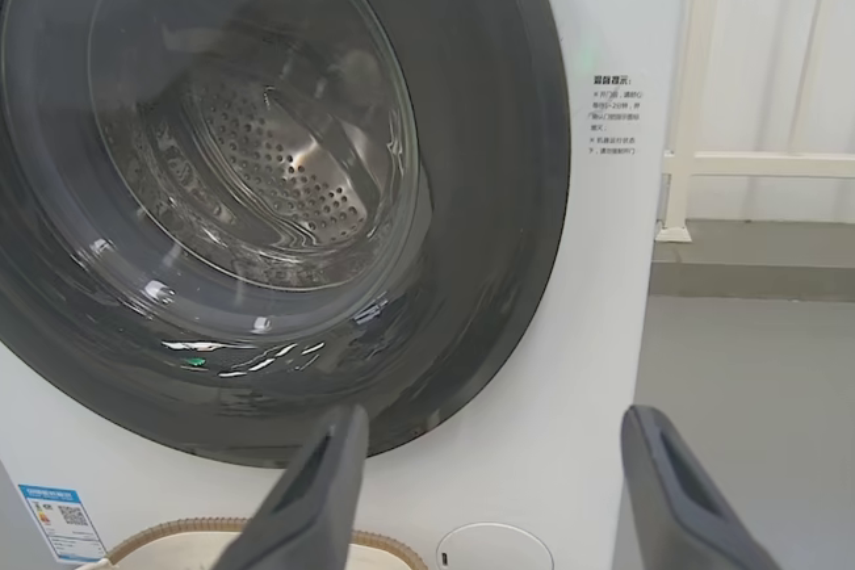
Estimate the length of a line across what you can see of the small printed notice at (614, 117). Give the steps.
True span ≈ 4.5 cm
Edges: (612, 155), (618, 76)
Apparent span = √((618 - 612)² + (155 - 76)²) = 79 px
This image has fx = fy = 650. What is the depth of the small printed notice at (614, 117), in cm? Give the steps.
Depth = focal length · true span / apparent span = 650 · 4.5 / 79 = 37.0 cm
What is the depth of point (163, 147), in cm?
47.7
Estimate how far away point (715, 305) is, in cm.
118.2
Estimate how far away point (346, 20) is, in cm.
39.3
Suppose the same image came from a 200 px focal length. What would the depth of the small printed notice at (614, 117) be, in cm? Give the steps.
Depth = focal length · true span / apparent span = 200 · 4.5 / 79 = 11.4 cm
